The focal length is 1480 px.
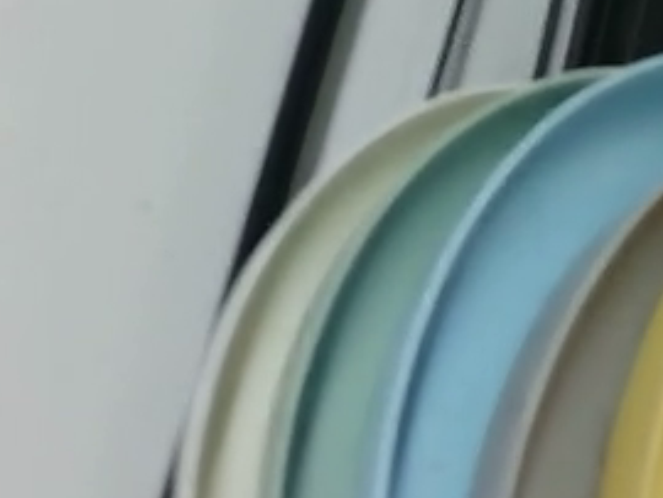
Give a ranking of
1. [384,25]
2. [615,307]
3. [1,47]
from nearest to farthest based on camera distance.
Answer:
[615,307] → [1,47] → [384,25]

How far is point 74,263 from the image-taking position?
47.6cm

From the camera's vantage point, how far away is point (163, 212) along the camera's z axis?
0.49 m

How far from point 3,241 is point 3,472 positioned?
7.0 centimetres

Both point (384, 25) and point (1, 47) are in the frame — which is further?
point (384, 25)

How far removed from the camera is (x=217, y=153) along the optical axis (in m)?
0.51

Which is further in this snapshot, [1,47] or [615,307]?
[1,47]

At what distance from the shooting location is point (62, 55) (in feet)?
1.55

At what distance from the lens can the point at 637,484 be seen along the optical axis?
0.25 metres

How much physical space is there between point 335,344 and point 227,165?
7.88 inches

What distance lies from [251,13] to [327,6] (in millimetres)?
28

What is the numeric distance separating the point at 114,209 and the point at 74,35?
57 millimetres

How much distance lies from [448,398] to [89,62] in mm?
237

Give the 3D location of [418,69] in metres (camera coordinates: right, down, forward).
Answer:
(0.033, -0.068, 0.556)

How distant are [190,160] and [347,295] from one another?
0.636 feet

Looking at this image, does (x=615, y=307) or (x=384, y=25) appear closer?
(x=615, y=307)

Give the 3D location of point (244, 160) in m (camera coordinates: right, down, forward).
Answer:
(-0.030, -0.031, 0.513)

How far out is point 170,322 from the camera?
49.6cm

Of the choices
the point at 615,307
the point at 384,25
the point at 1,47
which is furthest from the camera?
the point at 384,25

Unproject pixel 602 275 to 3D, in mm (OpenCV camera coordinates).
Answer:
(48, 5, 260)

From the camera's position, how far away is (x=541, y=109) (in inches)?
12.74

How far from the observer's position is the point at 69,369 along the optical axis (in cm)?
47.6

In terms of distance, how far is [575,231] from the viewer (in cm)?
29.7
